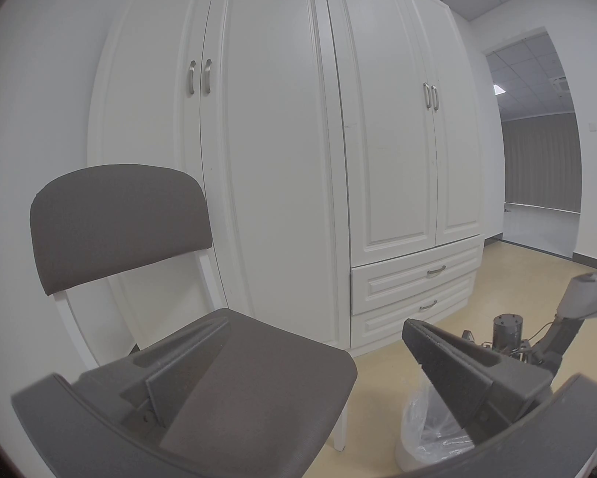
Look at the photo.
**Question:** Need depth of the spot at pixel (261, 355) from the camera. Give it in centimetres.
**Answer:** 30.6 centimetres

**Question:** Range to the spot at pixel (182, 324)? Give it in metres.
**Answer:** 0.540 metres

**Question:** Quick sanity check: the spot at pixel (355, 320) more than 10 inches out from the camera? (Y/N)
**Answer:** Y

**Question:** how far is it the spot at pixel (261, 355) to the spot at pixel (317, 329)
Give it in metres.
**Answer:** 0.381 metres

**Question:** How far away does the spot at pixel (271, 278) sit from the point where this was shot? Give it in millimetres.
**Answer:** 566 millimetres

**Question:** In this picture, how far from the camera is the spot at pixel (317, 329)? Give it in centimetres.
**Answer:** 64.3 centimetres

